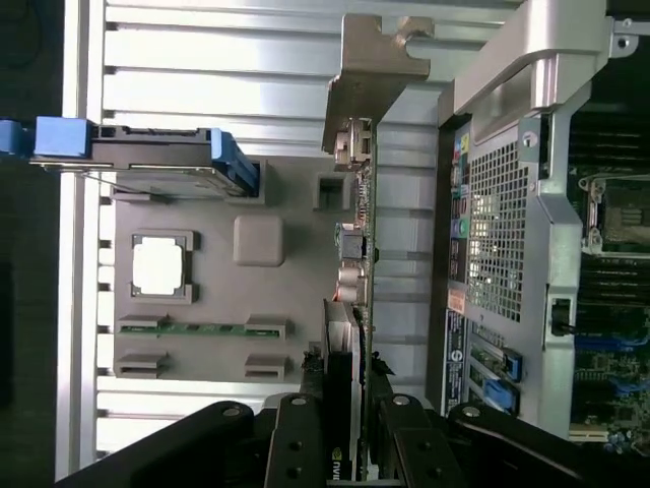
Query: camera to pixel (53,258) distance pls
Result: Around 47.3 inches.
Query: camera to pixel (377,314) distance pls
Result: Around 14.8 inches.
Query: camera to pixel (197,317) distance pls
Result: Around 14.5 inches.
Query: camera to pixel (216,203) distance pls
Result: Around 14.3 inches.
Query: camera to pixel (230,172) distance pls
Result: Around 9.5 inches.
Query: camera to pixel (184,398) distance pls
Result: Around 14.7 inches.
